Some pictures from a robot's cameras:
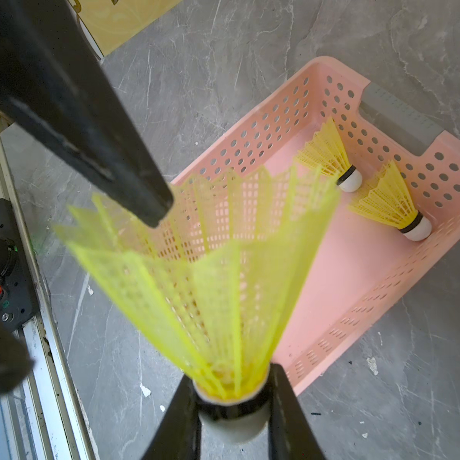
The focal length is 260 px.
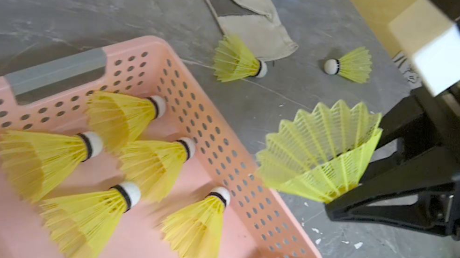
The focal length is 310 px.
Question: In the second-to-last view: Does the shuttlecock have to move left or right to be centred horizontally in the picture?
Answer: Left.

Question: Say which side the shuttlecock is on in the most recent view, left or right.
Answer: Right.

